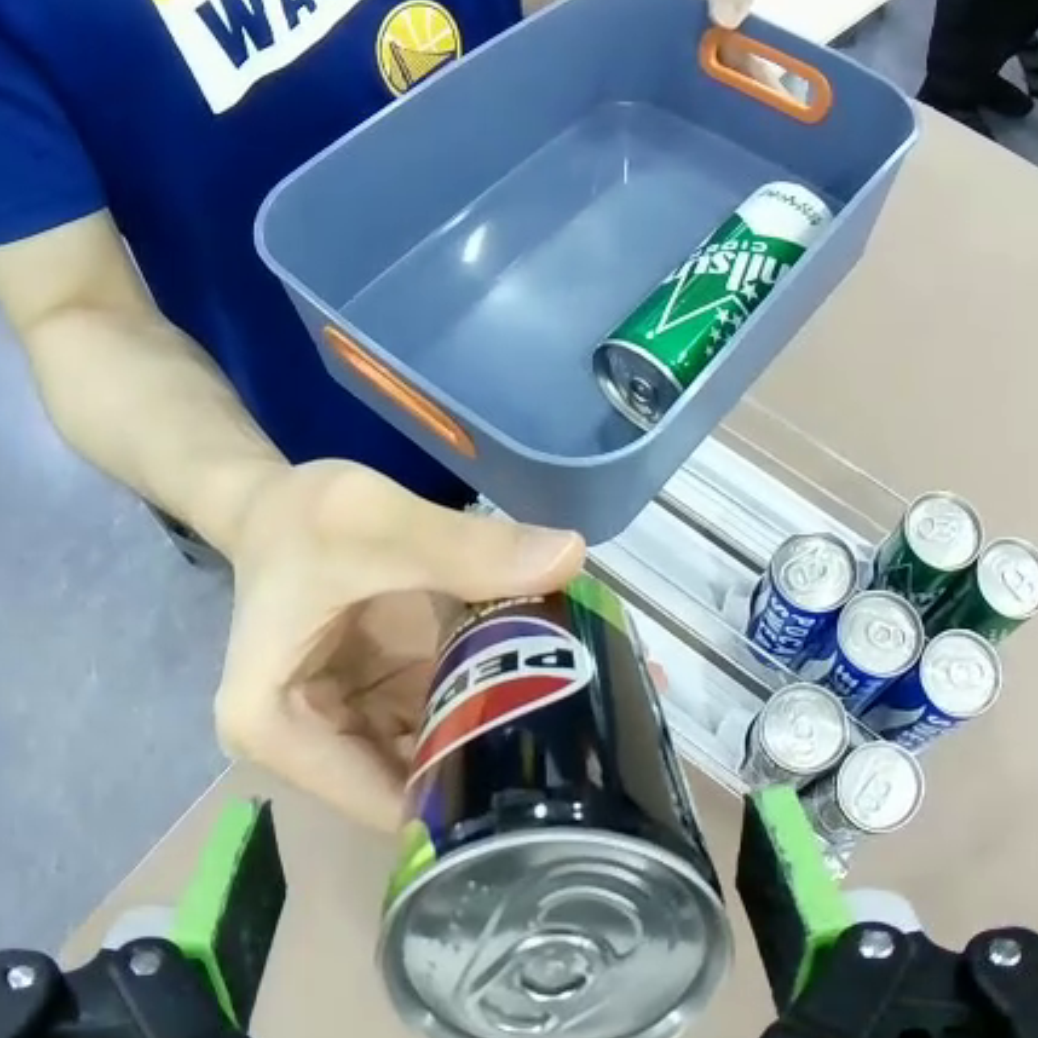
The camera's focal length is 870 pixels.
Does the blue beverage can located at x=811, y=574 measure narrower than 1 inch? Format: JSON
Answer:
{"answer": false}
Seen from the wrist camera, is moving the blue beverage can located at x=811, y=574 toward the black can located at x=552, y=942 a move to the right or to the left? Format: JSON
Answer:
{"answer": "left"}
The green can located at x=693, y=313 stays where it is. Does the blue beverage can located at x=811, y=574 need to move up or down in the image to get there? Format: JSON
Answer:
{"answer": "up"}
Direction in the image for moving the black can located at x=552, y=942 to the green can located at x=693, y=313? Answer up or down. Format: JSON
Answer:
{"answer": "up"}
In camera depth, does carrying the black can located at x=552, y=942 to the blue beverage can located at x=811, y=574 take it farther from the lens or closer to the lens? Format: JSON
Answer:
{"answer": "farther"}
